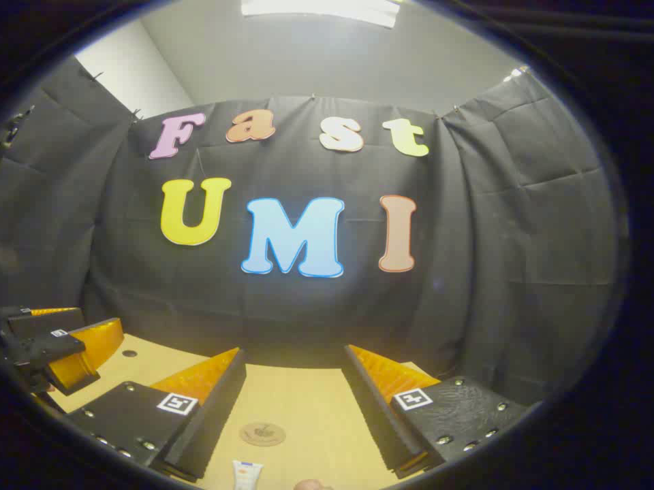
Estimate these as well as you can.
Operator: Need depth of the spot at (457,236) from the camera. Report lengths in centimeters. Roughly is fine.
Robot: 80 centimetres
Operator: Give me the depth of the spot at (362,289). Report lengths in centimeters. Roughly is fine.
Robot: 73 centimetres
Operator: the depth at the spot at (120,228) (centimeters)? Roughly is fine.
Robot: 64 centimetres
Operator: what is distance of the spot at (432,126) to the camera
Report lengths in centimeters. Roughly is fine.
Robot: 98 centimetres
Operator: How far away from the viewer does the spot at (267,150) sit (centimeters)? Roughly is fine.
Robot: 82 centimetres
